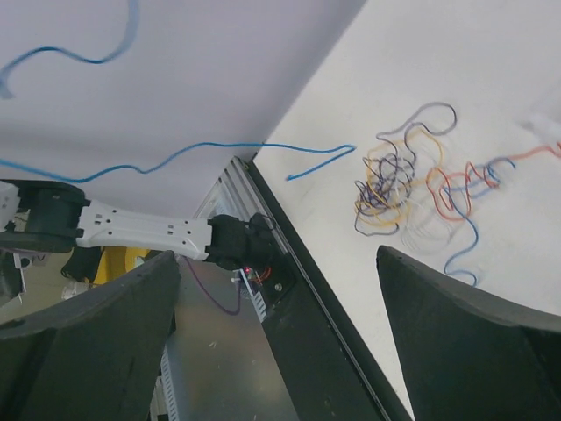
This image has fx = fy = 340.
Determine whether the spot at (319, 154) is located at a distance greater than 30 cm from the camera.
Yes.
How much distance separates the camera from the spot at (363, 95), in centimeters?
61.3 cm.
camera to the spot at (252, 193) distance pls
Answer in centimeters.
77.8 cm.
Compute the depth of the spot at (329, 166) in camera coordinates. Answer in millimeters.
629 mm.
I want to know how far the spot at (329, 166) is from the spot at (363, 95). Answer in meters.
0.140 m.
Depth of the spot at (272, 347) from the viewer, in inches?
23.9 in.
